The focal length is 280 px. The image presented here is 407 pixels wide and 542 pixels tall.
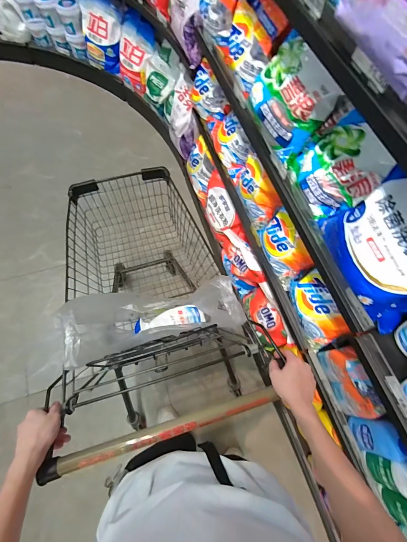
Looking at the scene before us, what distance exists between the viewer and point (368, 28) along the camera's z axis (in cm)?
38.7

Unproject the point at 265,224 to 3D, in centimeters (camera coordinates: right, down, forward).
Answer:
(22.8, -17.1, 102.0)

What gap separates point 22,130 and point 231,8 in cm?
153.1

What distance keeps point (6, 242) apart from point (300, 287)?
1.683 meters

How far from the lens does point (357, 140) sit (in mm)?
649

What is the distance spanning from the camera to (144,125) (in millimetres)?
1885

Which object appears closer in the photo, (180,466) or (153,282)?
(180,466)

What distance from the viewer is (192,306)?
1007 mm

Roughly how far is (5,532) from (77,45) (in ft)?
8.408

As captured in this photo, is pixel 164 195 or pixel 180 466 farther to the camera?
pixel 164 195

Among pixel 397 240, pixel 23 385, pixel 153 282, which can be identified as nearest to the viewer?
pixel 397 240

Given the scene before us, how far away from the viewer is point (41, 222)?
174.4 cm

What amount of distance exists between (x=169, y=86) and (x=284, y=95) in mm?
1217

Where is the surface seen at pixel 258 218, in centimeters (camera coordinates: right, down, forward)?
(20.5, -19.5, 103.8)

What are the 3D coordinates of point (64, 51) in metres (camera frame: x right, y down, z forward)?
(-1.021, -1.615, 2.050)

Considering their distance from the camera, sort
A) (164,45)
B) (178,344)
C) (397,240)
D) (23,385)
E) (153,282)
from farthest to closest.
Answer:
(164,45)
(23,385)
(153,282)
(178,344)
(397,240)

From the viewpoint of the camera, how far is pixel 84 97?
1.773 meters

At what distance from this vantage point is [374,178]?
0.592 meters

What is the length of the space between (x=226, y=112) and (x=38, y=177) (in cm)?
127.5

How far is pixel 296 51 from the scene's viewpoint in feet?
2.196

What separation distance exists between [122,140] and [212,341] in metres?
1.664

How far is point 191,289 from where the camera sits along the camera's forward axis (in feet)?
3.584

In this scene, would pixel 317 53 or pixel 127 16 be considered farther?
pixel 127 16
